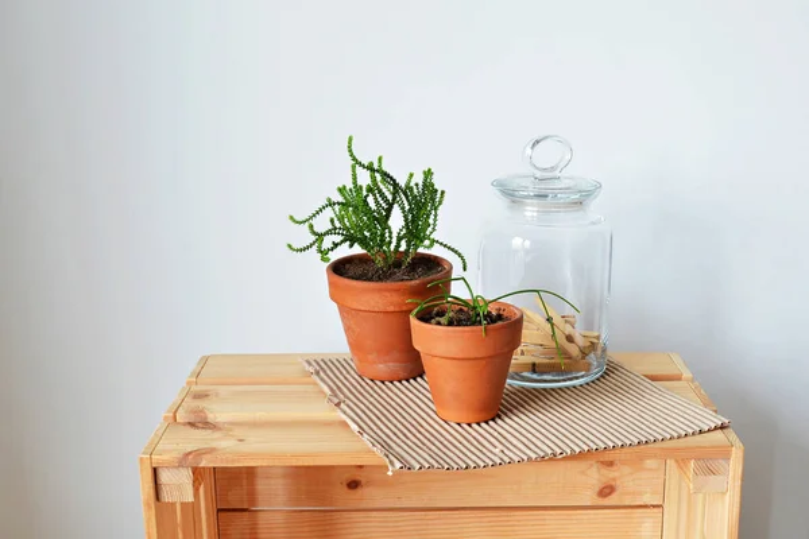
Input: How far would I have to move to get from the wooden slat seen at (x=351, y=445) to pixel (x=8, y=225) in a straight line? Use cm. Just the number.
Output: 53.7
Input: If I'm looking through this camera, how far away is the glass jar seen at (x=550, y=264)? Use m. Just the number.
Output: 1.308
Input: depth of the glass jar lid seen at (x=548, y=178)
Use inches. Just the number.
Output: 50.6
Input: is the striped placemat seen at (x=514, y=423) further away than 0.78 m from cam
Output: Yes
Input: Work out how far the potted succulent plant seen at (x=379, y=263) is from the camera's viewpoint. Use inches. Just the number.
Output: 50.3
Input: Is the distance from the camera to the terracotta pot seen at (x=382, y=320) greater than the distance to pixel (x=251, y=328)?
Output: No
